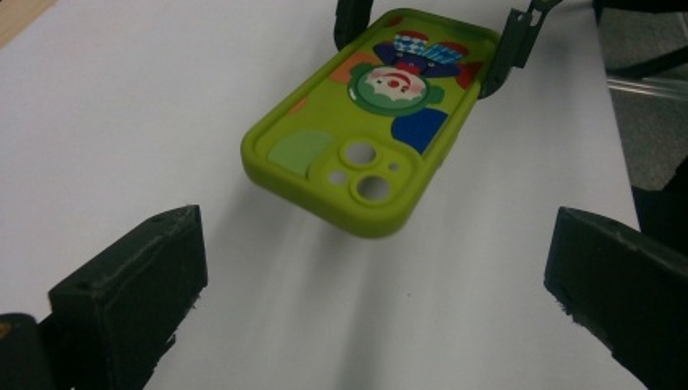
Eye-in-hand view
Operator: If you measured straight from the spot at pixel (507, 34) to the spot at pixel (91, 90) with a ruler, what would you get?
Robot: ~11.6 inches
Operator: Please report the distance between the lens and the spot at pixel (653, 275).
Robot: ~2.6 inches
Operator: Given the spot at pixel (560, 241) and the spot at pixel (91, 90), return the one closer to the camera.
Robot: The spot at pixel (560, 241)
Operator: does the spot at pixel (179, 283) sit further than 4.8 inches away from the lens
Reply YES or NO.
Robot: NO
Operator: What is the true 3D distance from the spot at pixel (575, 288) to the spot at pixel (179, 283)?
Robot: ~3.5 inches
